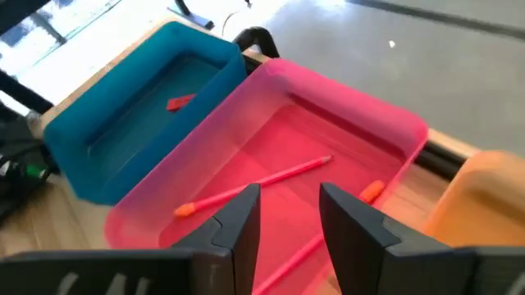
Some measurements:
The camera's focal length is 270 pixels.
What about the orange bin at <478, 214>, within 30 centimetres of the jaw tips?
Yes
